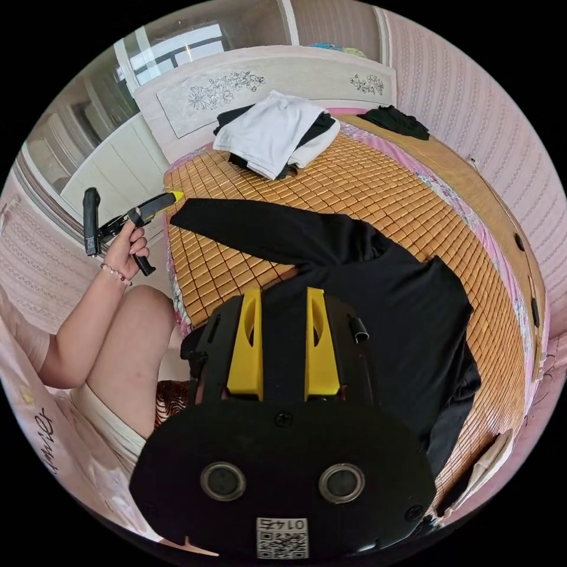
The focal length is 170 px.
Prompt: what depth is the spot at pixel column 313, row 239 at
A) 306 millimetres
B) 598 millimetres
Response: A

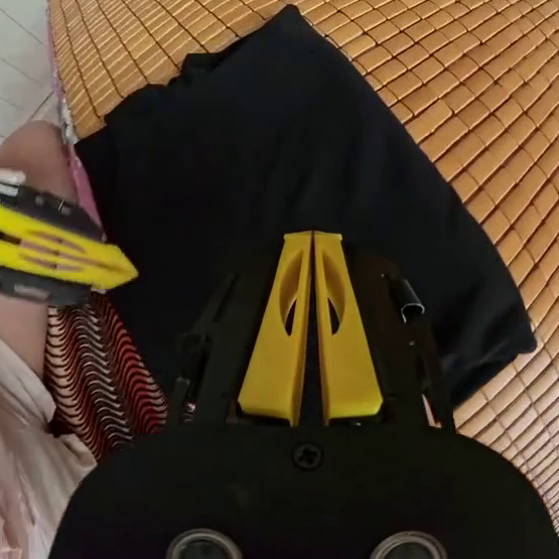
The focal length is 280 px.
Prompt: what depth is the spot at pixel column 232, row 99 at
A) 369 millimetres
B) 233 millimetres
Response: B

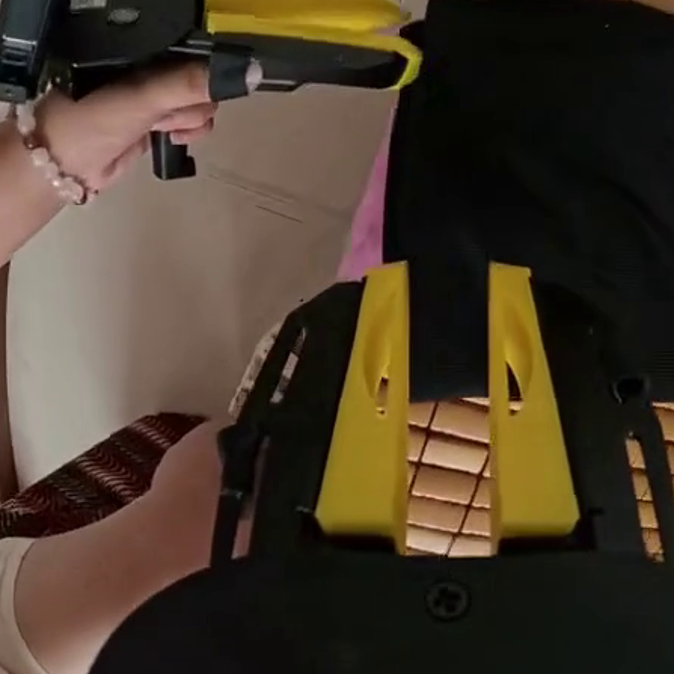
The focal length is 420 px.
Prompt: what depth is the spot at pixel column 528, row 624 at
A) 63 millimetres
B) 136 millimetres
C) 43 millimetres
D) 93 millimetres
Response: C

